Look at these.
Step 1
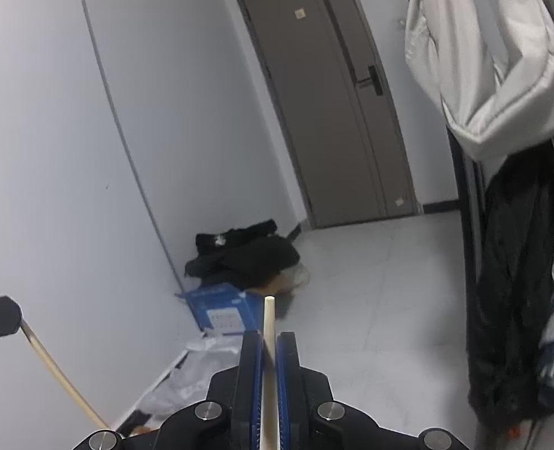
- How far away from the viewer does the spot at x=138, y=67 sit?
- 140 cm
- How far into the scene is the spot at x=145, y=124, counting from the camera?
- 141 cm
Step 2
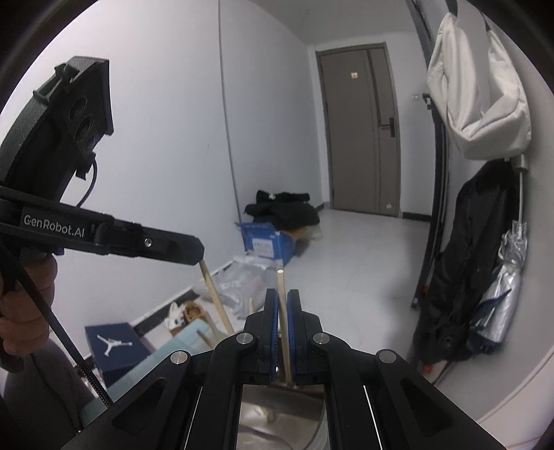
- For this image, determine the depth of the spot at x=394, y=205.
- 212 cm
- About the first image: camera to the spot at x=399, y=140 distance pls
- 223 cm
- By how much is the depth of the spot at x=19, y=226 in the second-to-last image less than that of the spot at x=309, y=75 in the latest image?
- 106 cm
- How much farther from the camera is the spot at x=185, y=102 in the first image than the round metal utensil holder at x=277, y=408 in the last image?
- 152 cm
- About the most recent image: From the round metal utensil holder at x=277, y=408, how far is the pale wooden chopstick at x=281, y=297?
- 14 cm
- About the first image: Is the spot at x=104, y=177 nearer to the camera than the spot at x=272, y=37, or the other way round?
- The spot at x=104, y=177
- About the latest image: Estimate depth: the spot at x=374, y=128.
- 191 cm
